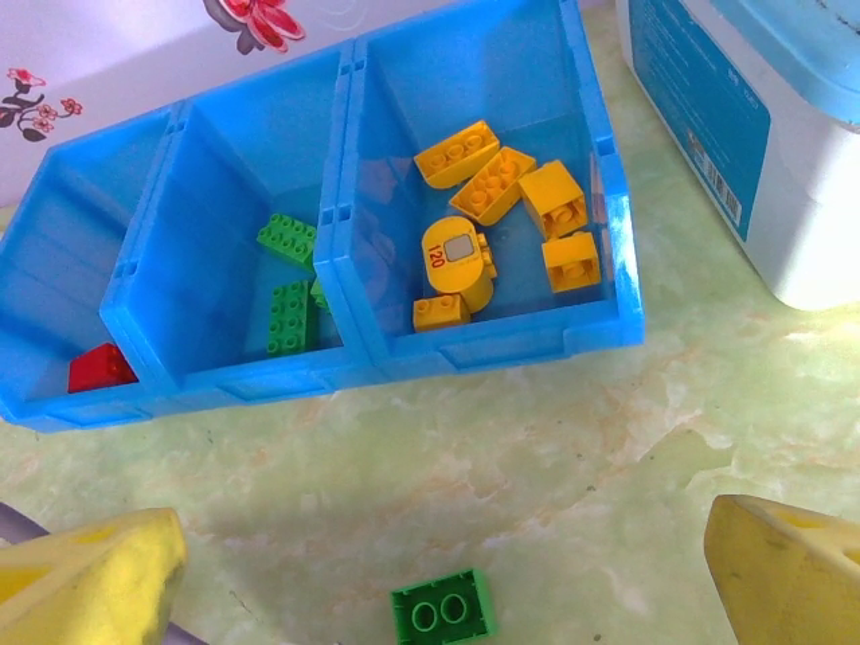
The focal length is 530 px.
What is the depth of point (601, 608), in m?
0.260
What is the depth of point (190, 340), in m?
0.359
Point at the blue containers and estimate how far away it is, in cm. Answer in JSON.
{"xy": [497, 343], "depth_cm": 29.4}
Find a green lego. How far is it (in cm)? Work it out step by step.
Pixel: (444, 612)
Edge pixels: (396, 619), (489, 601)
Size in pixels = √((489 - 396)² + (619 - 601)²) = 95 px
Actual size ≈ 5.0 cm
Distance = focal length · actual size / size in pixels = 530 · 5.0 / 95 = 27.9 cm
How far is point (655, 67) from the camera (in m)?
0.358
